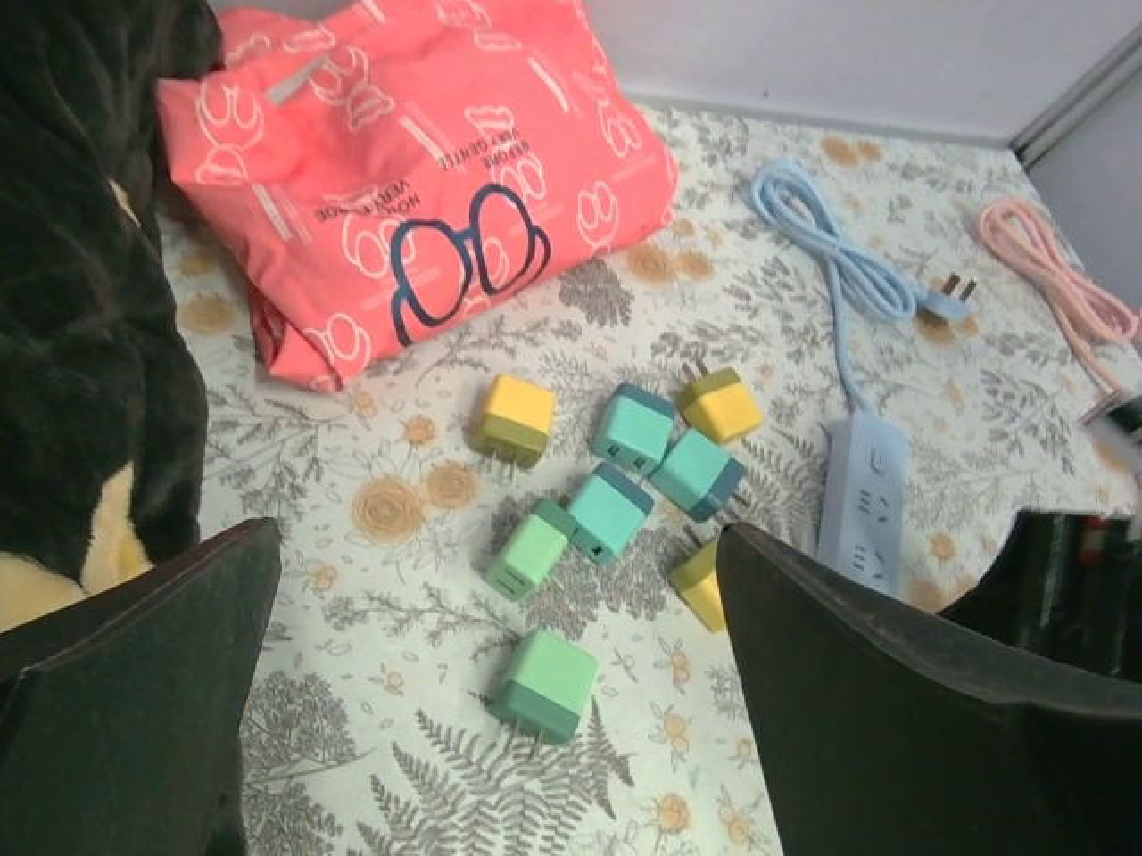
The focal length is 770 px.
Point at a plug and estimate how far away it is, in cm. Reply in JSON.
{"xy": [541, 703], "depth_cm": 37.8}
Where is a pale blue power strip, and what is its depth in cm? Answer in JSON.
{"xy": [871, 446], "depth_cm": 52.4}
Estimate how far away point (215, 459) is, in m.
0.416
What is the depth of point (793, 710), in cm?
11.0
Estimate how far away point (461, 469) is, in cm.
45.5
